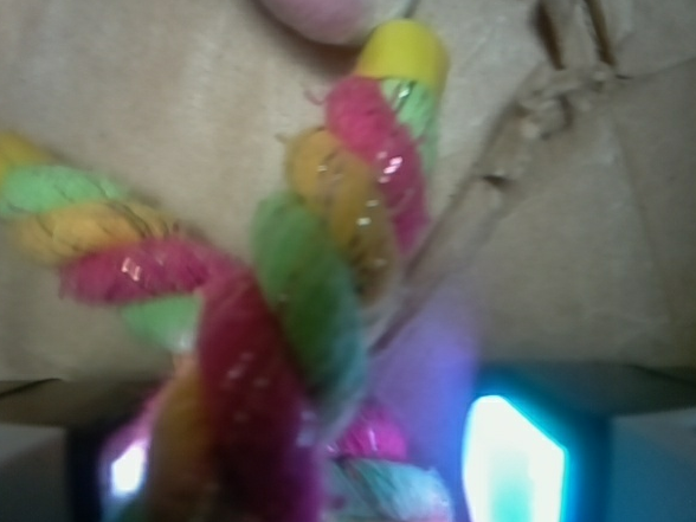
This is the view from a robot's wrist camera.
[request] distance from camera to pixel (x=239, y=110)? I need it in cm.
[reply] Around 5.9 cm.
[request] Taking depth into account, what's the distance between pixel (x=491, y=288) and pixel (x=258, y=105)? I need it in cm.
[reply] Around 4.5 cm.
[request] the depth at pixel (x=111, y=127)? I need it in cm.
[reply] Around 5.8 cm.
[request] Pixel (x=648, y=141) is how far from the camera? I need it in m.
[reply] Around 0.057 m.
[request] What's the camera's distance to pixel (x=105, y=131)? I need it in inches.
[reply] Around 2.3 in.
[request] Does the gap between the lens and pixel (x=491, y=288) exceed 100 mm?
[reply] No.
